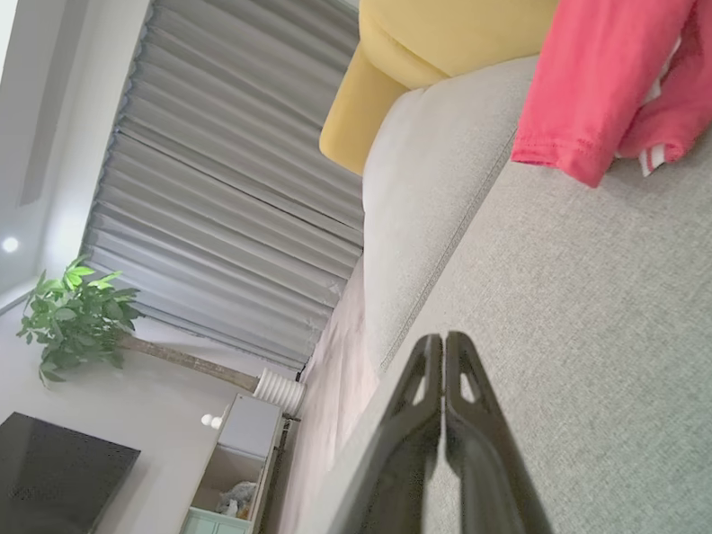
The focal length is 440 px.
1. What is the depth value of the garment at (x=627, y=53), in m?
0.179 m
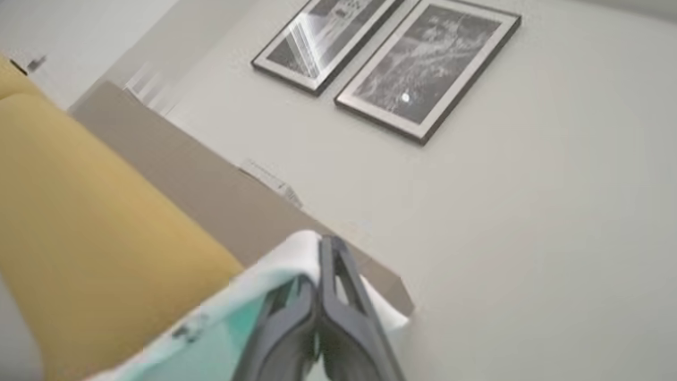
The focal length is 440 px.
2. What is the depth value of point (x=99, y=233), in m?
0.887 m
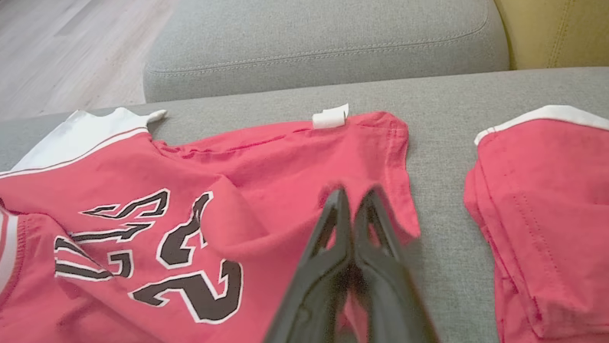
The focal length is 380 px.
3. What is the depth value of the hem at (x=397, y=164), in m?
0.284 m
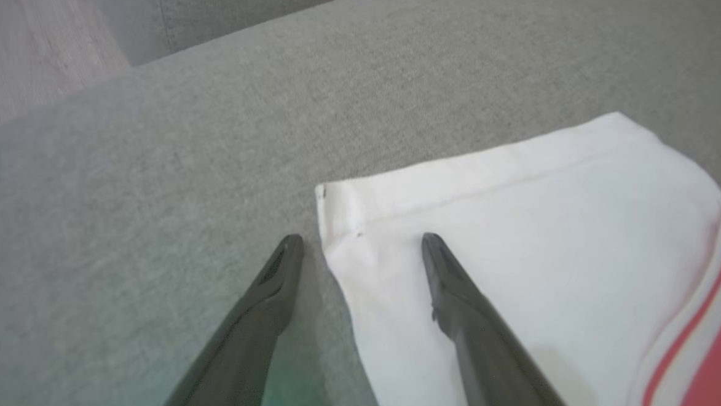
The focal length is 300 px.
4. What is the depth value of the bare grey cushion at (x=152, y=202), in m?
0.103 m
